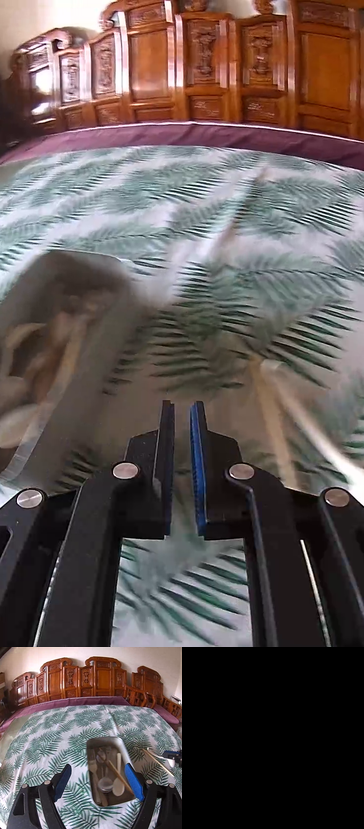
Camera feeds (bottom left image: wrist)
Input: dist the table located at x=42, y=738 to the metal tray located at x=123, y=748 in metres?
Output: 0.358 metres
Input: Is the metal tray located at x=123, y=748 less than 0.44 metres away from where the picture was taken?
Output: yes
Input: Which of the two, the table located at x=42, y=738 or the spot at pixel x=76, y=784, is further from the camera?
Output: the table located at x=42, y=738
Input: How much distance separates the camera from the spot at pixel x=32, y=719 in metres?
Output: 0.515 metres
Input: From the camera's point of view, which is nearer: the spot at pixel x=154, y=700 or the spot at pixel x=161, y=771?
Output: the spot at pixel x=161, y=771
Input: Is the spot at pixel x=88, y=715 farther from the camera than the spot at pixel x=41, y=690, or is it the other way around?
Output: the spot at pixel x=41, y=690
